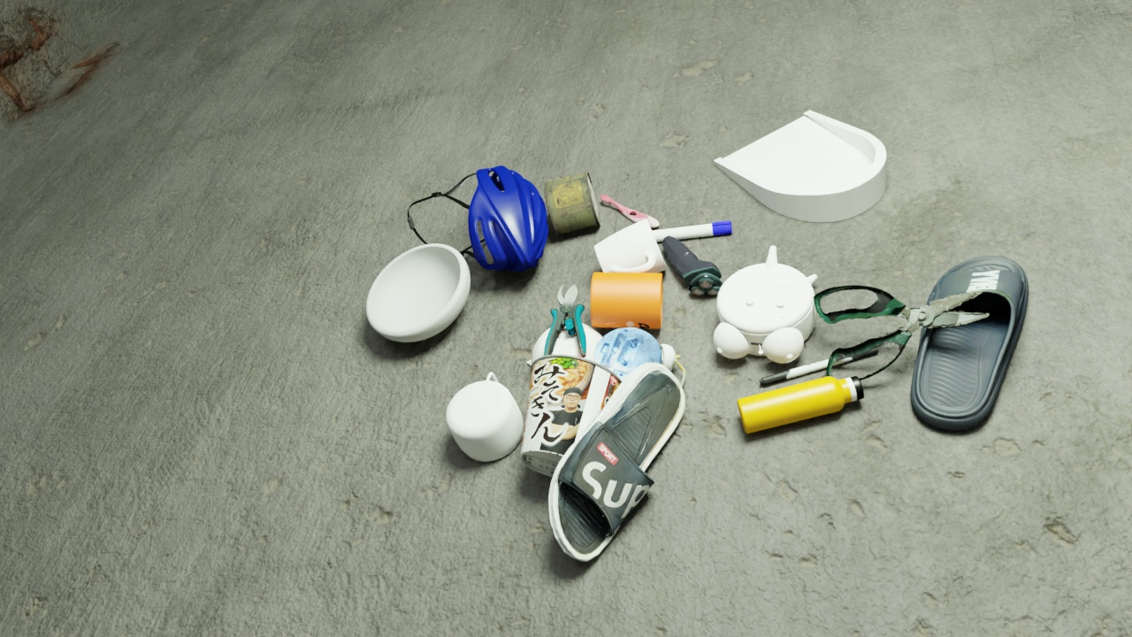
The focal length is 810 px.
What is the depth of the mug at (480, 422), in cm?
108.4
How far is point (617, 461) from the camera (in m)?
0.922
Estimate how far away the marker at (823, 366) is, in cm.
102.4
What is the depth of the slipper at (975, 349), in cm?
96.4
